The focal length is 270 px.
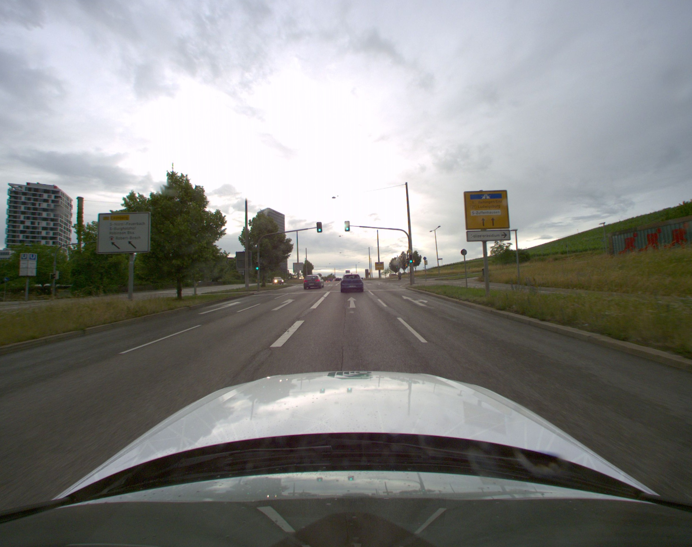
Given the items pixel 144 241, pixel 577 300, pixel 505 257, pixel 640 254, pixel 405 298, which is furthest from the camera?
pixel 505 257

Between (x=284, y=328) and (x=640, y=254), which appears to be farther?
(x=640, y=254)

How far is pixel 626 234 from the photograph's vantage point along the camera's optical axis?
24420mm

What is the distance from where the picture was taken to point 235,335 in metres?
6.87

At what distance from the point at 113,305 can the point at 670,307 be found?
16.9 meters

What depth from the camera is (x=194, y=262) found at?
1725cm

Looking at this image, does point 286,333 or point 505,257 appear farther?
point 505,257

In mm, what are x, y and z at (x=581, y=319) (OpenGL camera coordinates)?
(5568, -1071, -6387)

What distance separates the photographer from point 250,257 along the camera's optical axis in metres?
31.9

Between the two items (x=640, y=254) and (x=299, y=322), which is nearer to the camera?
(x=299, y=322)

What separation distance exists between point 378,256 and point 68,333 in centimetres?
5737

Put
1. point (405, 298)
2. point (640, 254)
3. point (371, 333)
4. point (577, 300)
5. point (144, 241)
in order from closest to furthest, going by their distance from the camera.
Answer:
1. point (371, 333)
2. point (577, 300)
3. point (144, 241)
4. point (405, 298)
5. point (640, 254)

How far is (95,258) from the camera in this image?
33.3 m

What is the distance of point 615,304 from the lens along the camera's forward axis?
6.02 metres

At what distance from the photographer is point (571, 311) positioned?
22.8 ft

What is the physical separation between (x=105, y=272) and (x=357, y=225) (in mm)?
35281

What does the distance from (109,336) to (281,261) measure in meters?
27.3

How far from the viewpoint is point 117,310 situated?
10.4 metres

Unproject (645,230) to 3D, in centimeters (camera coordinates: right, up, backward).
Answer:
(2544, 361, -2283)

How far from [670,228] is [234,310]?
32.0 m

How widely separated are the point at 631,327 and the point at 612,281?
997 centimetres

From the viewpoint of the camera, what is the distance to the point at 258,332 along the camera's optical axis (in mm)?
7127

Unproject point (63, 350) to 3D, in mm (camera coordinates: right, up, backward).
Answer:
(-6622, -1775, -6327)
